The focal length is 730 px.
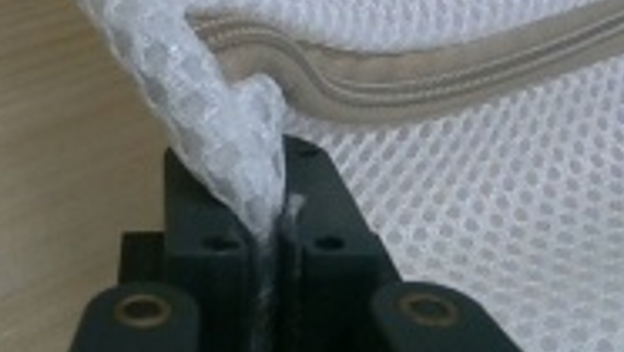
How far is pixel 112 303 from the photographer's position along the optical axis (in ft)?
0.229

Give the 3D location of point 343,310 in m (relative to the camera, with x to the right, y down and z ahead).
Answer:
(0.003, 0.014, 0.080)

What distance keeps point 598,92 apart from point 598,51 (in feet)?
0.034

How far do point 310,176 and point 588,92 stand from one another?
0.389 feet

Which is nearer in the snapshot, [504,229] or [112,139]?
[112,139]

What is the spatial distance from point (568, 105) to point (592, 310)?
2.08 inches

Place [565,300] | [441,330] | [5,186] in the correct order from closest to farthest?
1. [441,330]
2. [5,186]
3. [565,300]

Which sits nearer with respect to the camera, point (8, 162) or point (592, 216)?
point (8, 162)

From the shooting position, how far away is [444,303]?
2.94 inches

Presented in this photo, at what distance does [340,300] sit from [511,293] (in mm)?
79

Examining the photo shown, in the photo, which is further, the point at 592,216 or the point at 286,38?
the point at 592,216

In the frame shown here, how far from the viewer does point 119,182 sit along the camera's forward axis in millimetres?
137

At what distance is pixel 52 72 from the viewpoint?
0.449ft

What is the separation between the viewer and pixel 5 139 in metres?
0.127

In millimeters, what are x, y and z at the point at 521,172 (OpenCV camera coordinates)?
(45, -1, 172)

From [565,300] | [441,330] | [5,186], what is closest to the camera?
[441,330]

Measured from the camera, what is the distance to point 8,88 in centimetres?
13.1

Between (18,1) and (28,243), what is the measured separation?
0.050 metres

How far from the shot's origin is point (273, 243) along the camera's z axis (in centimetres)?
8.7

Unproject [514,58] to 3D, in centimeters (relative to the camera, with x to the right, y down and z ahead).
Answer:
(4.6, -2.7, 17.9)

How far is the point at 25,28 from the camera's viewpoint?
13.6 cm

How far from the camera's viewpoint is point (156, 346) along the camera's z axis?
6.5 cm
